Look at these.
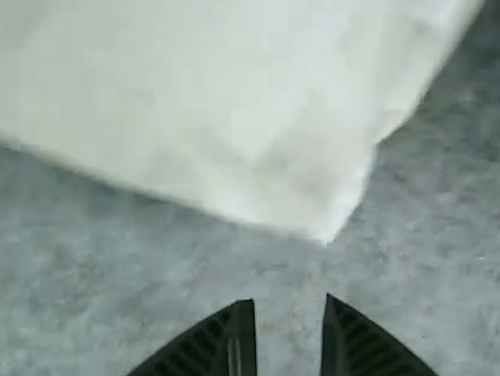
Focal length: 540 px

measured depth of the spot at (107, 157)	0.142 m
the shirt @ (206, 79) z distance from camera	0.136 m
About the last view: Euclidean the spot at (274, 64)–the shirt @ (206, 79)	0.017 m
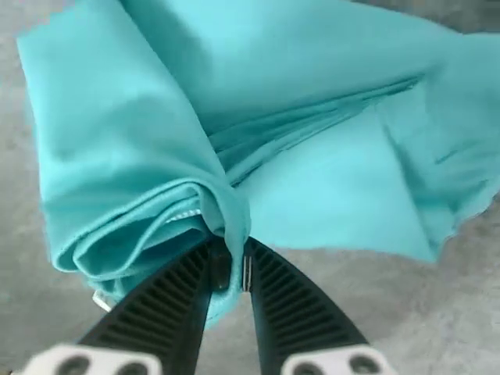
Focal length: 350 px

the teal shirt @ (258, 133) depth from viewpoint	0.167 m
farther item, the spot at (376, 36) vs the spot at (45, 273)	The spot at (45, 273)
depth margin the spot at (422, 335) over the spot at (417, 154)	0.076 m
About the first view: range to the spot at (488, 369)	0.178 m
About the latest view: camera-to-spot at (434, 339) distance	0.245 m
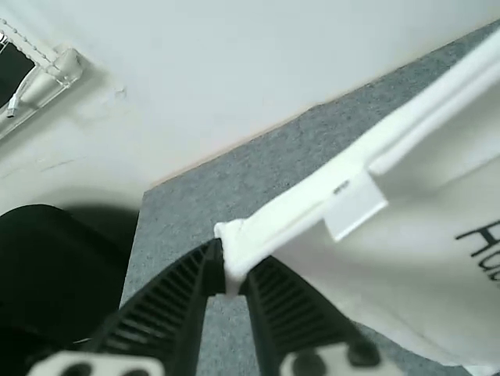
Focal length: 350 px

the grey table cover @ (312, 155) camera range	0.507 m
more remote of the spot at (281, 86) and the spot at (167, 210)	The spot at (167, 210)
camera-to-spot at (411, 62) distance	0.504 m
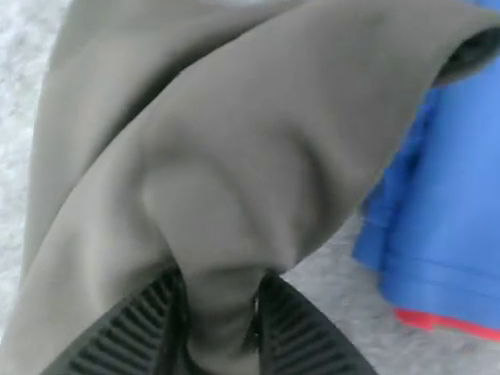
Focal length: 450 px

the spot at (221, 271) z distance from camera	0.122 m
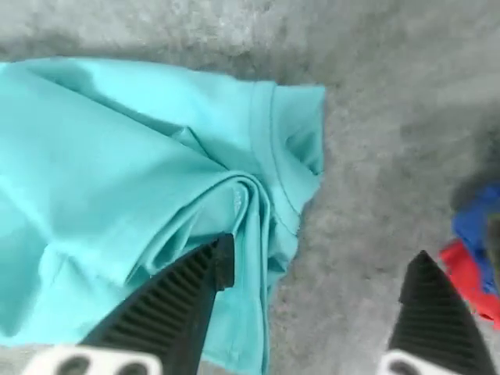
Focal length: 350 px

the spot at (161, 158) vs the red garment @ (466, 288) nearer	The spot at (161, 158)
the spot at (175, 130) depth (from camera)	0.145 m
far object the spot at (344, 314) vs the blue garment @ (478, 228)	The spot at (344, 314)
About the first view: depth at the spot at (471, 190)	0.153 m
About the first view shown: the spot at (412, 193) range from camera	0.152 m
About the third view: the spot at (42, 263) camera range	0.600 m
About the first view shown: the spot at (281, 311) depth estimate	0.163 m
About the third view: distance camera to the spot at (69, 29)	0.456 m
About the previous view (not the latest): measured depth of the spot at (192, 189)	0.122 m
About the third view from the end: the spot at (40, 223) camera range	0.602 m
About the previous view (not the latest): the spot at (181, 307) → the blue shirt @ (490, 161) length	0.117 m
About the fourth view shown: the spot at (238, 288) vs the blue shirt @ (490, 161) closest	The spot at (238, 288)
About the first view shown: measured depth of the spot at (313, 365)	0.172 m
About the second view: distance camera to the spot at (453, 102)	0.159 m
